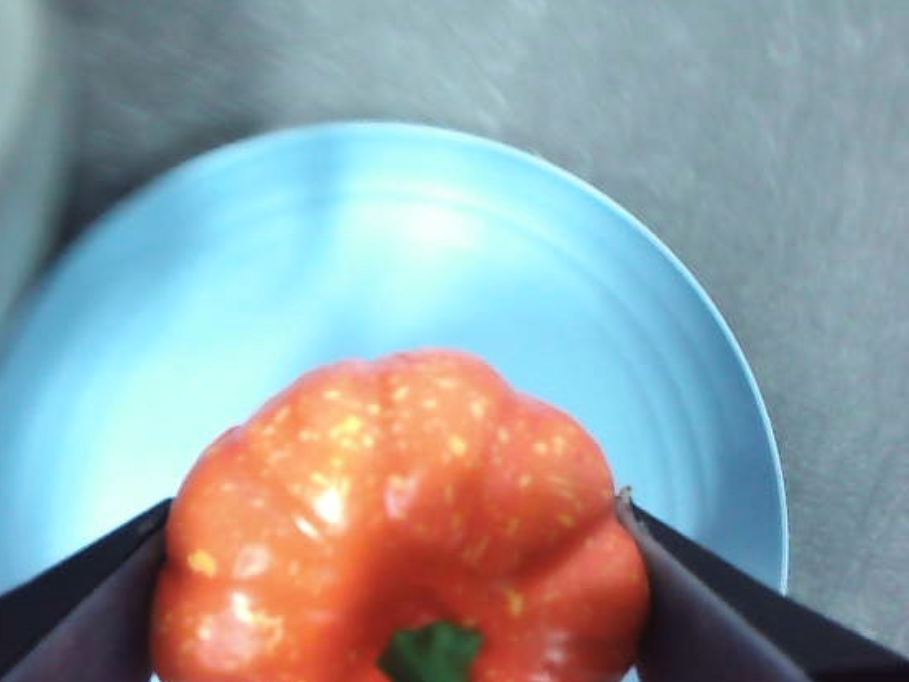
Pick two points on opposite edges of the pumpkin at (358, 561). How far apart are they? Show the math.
Physical span ≈ 6.6 cm
Opposite edges: (170, 561), (640, 561)
Span in pixels = 640 − 170 = 470 px
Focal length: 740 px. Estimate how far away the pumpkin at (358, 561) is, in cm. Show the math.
Distance from the camera = focal length × physical span ÷ span in pixels = 740 × 6.6 ÷ 470 = 10.4 cm
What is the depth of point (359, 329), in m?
0.214
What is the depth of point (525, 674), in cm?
9.8
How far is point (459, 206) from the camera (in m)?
0.215
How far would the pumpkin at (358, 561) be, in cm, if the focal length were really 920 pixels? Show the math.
Distance from the camera = focal length × physical span ÷ span in pixels = 920 × 6.6 ÷ 470 = 12.9 cm
